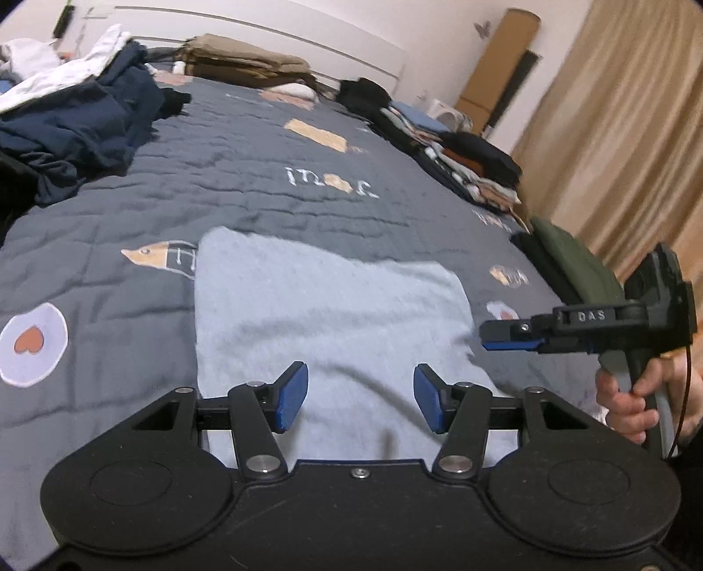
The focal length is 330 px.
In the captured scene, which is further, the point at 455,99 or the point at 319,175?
the point at 455,99

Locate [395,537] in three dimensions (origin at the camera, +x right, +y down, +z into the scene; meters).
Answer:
(0.006, 0.040, 0.042)

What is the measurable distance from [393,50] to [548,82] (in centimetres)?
97.8

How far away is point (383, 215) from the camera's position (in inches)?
22.06

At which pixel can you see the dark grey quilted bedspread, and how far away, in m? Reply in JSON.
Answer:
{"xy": [264, 185], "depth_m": 0.457}

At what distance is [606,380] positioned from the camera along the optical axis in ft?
0.681

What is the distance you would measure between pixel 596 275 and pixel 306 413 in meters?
0.797

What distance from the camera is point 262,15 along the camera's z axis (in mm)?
1140

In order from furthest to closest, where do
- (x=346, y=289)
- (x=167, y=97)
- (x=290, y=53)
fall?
(x=290, y=53) > (x=167, y=97) > (x=346, y=289)

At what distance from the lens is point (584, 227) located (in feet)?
4.374

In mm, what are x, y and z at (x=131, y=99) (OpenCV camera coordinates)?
(-357, -296, 352)

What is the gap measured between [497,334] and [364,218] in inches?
13.04

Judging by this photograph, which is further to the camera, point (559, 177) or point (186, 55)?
point (559, 177)

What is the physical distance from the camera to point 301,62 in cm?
129.0

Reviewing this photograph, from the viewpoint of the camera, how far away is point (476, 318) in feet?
1.380

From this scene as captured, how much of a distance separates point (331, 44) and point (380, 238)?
156.1 cm

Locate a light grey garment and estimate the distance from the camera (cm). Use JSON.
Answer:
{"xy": [334, 316], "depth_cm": 25.5}

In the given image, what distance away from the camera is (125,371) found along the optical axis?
6.56 inches

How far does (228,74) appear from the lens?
106.2cm
